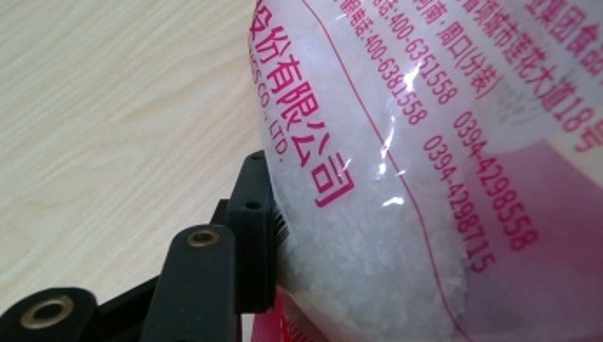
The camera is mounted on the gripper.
**The point at (21, 42) from the bag at pixel (427, 189), distance?**
About 26.6cm.

**what depth is the point at (100, 25) at**
About 22.2cm.

**How far off is the bag at pixel (427, 189) from whoever took this picture?**
About 5.7cm.

